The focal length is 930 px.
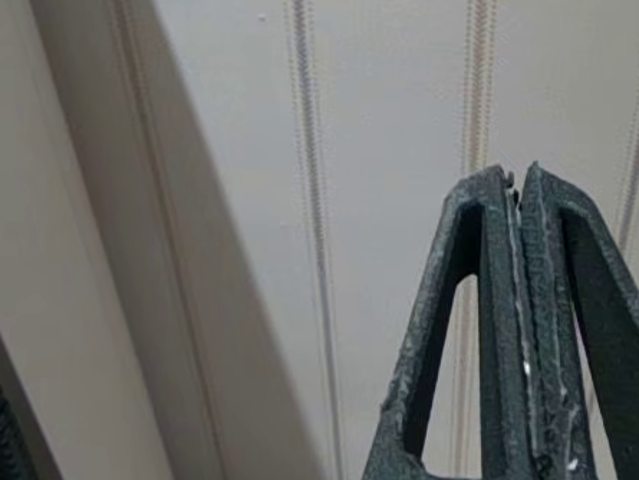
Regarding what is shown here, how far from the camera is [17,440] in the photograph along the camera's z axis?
562 millimetres

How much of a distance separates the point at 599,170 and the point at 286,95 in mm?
242

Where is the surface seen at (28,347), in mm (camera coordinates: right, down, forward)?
(-179, 66, 600)

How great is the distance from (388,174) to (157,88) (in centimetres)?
18.3

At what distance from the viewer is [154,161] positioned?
0.736 metres

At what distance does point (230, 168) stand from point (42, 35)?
0.164m

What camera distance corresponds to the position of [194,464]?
99.0 centimetres

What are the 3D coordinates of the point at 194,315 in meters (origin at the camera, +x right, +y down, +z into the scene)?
(-0.109, 0.067, 0.844)

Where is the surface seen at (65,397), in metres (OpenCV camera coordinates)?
(-0.173, 0.108, 0.662)

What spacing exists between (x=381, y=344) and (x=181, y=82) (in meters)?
0.305

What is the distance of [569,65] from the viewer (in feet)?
2.070

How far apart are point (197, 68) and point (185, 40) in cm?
2.3

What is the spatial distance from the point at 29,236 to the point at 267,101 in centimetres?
19.2

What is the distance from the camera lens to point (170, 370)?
2.944 feet

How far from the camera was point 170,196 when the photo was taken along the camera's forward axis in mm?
757

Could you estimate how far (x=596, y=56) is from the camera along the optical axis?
2.044 ft

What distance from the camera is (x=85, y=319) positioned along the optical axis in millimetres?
707

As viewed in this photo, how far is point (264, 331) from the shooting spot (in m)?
0.847
